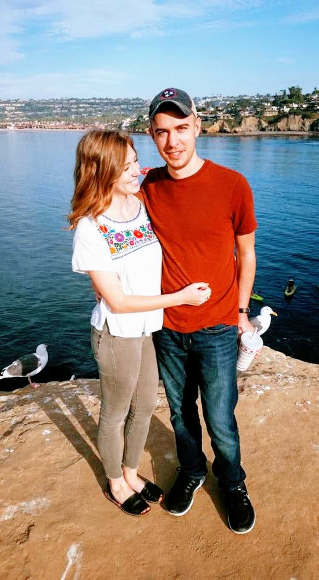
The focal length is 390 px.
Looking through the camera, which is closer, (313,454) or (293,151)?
(313,454)

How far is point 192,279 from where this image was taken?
277 centimetres

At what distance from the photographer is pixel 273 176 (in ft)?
135

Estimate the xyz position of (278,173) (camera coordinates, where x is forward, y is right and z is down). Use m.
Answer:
(43.03, 13.04, -12.77)

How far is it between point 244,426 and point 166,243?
249 cm

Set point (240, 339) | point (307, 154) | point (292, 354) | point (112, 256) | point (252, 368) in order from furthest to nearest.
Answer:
point (307, 154) > point (292, 354) > point (252, 368) > point (240, 339) > point (112, 256)

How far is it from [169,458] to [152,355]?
4.70 ft

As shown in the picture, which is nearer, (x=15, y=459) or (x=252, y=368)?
(x=15, y=459)

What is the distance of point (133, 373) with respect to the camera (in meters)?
2.85

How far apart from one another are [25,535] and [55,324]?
10.1 meters

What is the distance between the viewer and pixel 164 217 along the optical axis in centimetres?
274

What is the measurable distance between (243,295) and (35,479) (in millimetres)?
2515

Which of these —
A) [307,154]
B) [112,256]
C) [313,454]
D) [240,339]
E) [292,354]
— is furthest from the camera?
[307,154]

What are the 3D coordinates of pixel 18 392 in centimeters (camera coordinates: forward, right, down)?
(598, -215, 157)

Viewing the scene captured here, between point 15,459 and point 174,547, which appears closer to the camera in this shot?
point 174,547

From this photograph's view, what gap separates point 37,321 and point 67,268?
16.6 feet

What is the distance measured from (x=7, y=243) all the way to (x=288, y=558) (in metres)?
19.9

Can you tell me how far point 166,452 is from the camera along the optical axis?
12.9 feet

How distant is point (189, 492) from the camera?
3277 mm

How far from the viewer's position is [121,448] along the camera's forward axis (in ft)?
10.5

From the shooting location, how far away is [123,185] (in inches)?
103

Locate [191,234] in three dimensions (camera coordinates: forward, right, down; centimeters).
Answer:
(269, 22, -38)

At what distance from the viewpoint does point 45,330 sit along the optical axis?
493 inches
